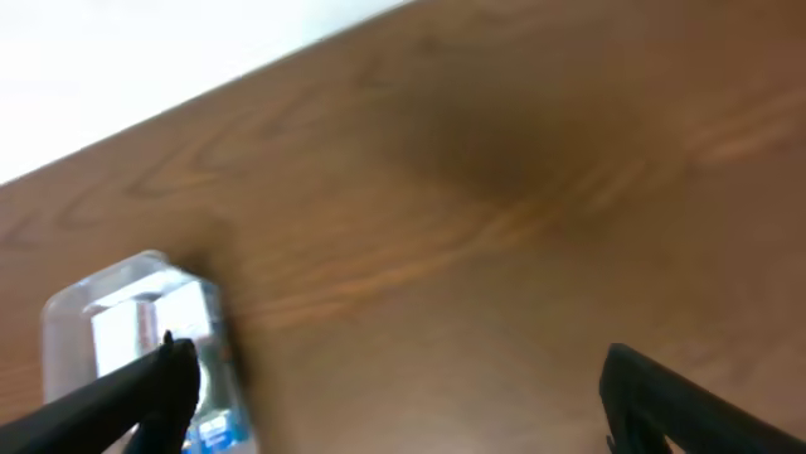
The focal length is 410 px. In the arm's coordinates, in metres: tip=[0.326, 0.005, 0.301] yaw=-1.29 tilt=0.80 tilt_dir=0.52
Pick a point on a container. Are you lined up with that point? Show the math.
Container: pixel (113, 284)
Going straight down, the gripper lands at: (479, 374)
Offset right in the picture ≈ -0.341 m
Offset up in the picture ≈ 0.080 m
Picture right, in the arm's axes = (cos(yaw), sin(yaw)) = (cos(-1.29), sin(-1.29)) = (0.277, -0.961)
Picture up, in the arm's axes = (-sin(yaw), cos(yaw)) = (0.961, 0.277)
Move = offset right * picture right + offset up * picture up = -0.341 * (0.277, -0.961) + 0.080 * (0.961, 0.277) = (-0.018, 0.350) m
Goal = tip + move = (0.326, 0.005) + (-0.018, 0.350) = (0.308, 0.355) m
Distance to move = sqrt((-0.018)^2 + 0.350^2) = 0.350 m
Lined up (within 0.02 m)? 0.350 >= 0.02, so no
